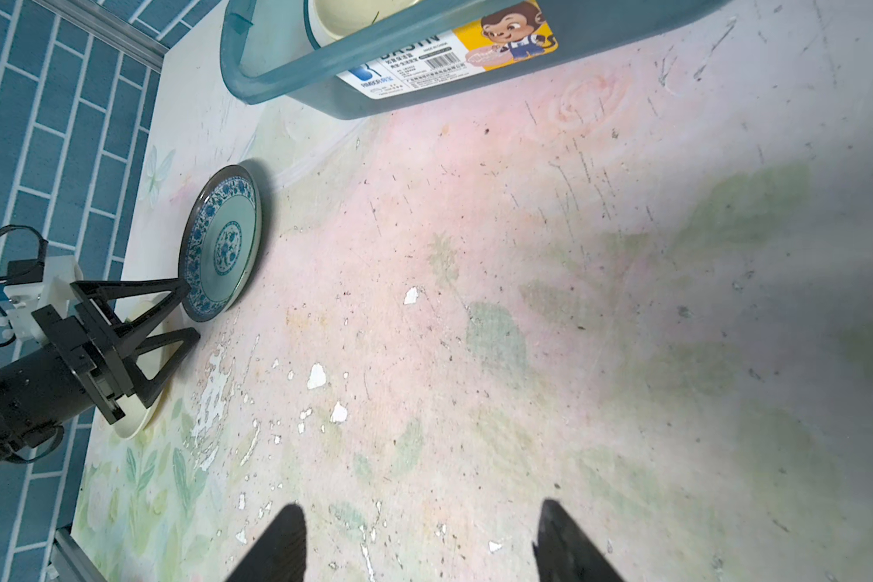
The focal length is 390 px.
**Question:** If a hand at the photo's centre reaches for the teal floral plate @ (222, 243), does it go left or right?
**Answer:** left

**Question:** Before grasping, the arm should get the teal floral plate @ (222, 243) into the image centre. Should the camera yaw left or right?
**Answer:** left

